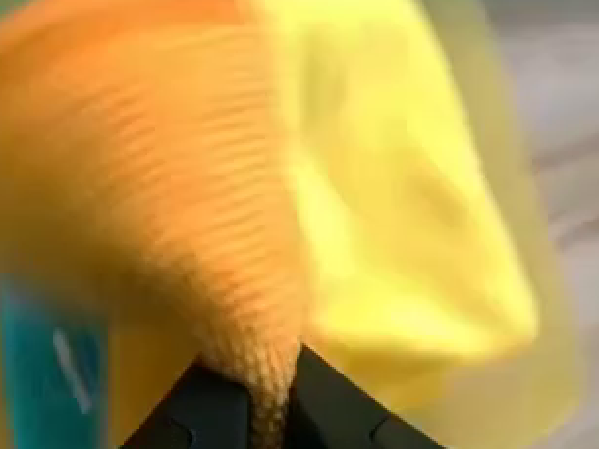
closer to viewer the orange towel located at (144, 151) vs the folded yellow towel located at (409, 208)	The orange towel.
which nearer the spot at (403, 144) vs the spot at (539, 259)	The spot at (403, 144).
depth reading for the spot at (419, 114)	9.0 inches.
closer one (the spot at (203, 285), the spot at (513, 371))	The spot at (203, 285).
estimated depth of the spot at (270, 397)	3.2 inches.
